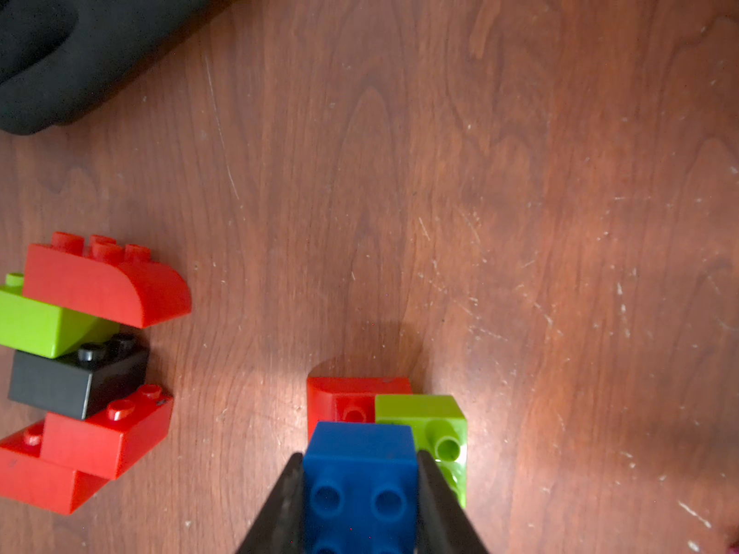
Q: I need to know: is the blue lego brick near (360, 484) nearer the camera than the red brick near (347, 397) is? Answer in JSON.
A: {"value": true}
